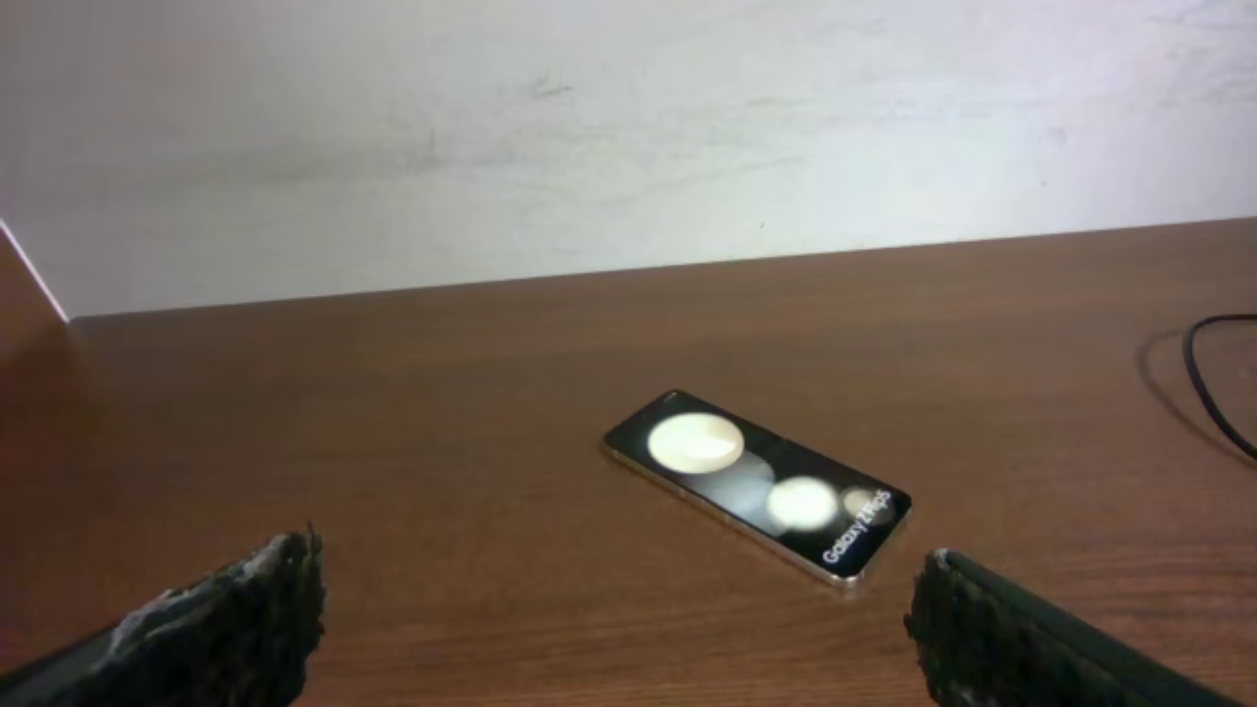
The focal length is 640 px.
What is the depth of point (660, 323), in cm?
52.3
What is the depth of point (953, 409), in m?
0.395
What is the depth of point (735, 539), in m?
0.321
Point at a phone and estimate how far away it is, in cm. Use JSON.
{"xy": [821, 513], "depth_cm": 32.4}
